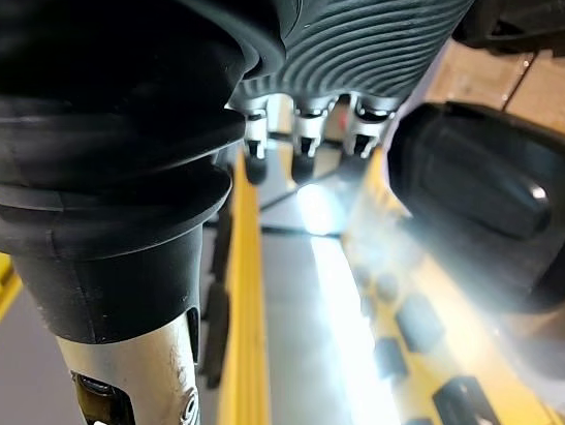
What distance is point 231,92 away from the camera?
0.066m

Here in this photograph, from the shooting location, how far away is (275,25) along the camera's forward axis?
6.1 cm

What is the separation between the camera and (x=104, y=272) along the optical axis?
0.061 m

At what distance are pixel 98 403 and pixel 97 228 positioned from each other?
2.09 inches

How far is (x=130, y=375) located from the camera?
0.076 meters

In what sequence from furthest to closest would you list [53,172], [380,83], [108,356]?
[380,83]
[108,356]
[53,172]

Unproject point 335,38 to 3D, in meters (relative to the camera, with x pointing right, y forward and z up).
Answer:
(0.013, 0.082, 0.044)

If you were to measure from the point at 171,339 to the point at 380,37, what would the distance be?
0.095 metres

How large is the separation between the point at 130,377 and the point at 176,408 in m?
0.020

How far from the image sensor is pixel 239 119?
7.0 centimetres

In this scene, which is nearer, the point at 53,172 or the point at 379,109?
the point at 53,172

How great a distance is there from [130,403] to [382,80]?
0.120 meters

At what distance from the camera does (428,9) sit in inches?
3.14

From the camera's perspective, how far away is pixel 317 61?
3.55 inches

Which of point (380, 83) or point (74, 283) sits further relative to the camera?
point (380, 83)

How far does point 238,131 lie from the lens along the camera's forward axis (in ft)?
0.227

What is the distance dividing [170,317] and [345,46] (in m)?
0.083

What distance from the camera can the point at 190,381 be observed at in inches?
3.53

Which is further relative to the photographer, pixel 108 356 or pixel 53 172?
pixel 108 356

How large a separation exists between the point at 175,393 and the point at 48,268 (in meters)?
0.050

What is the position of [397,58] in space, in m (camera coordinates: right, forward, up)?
(0.033, 0.095, 0.045)

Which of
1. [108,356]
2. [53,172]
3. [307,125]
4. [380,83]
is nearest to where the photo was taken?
[53,172]

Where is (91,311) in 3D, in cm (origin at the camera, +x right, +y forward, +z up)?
(-4.1, 6.5, -2.1)
